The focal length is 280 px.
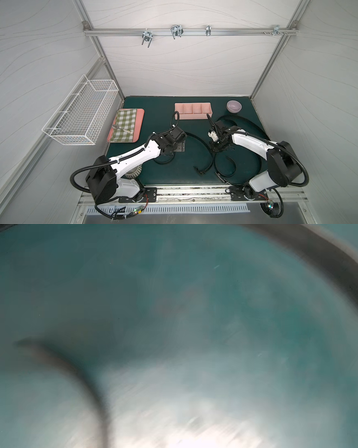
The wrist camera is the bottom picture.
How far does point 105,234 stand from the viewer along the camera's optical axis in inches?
7.55

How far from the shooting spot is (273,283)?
0.729ft

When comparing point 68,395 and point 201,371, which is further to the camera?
point 201,371

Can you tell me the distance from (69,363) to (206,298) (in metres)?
0.108

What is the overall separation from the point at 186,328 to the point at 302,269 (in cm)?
10.3

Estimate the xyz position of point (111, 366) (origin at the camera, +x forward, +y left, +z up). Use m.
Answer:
(0.191, 0.049, -0.020)

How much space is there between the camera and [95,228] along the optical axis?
19.0 centimetres

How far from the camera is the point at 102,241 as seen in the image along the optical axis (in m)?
0.191

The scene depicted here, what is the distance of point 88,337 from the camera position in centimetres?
18.8

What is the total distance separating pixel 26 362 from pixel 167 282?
112mm

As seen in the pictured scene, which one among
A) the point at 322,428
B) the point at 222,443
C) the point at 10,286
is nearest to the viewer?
the point at 10,286

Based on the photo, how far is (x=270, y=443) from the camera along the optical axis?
220 millimetres

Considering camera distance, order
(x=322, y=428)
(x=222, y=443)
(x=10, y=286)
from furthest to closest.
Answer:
(x=322, y=428), (x=222, y=443), (x=10, y=286)

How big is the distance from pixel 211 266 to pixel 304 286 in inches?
3.00

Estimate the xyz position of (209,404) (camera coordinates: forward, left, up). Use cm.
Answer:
(20.9, -2.1, -4.7)

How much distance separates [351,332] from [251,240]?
4.18 inches

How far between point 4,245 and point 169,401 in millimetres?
153

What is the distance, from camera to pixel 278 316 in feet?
0.732

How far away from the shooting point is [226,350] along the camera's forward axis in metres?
0.212

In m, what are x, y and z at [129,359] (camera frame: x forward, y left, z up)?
(0.195, 0.036, -0.016)

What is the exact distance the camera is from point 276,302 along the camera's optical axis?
0.731 ft

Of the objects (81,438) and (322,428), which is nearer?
(81,438)

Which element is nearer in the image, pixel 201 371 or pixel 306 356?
pixel 201 371
